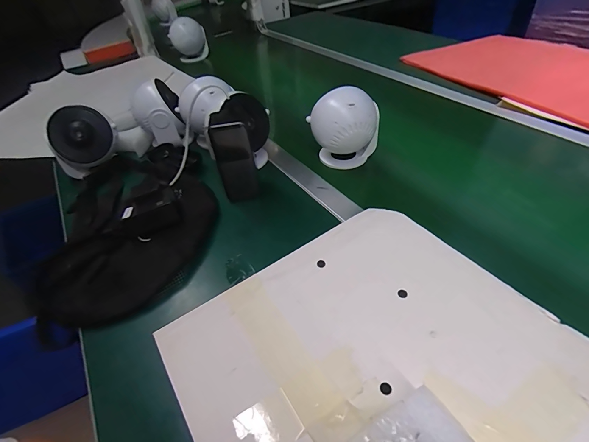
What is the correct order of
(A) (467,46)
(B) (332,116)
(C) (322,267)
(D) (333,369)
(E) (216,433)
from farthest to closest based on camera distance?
(A) (467,46) > (B) (332,116) > (C) (322,267) > (D) (333,369) > (E) (216,433)

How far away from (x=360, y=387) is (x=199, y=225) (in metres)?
0.295

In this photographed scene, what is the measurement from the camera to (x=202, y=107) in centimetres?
57.8

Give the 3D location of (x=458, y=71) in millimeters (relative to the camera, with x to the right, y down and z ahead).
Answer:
(429, -390, 858)

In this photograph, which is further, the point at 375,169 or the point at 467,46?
the point at 375,169

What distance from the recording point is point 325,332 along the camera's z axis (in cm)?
35.1

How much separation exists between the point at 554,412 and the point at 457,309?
108mm

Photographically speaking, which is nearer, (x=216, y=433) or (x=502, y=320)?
(x=216, y=433)

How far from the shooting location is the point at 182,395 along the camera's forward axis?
30.6 centimetres

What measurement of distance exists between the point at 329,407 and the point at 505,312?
20.6cm

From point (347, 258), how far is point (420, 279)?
0.292ft

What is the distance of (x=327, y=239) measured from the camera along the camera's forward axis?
442 millimetres

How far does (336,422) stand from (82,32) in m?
1.954

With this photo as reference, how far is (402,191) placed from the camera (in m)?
1.362

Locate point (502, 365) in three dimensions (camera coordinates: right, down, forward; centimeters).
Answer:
(19.6, 13.6, 30.8)

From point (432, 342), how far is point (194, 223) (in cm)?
33.7

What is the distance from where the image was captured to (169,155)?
0.627 m

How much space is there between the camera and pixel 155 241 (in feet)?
1.531

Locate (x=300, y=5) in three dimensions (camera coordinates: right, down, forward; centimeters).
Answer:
(3.5, -119.0, 180.9)

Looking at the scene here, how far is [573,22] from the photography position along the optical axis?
867 millimetres

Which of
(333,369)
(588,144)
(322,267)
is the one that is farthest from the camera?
(588,144)

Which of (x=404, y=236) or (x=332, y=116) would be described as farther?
(x=332, y=116)

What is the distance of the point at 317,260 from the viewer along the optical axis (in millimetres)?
419
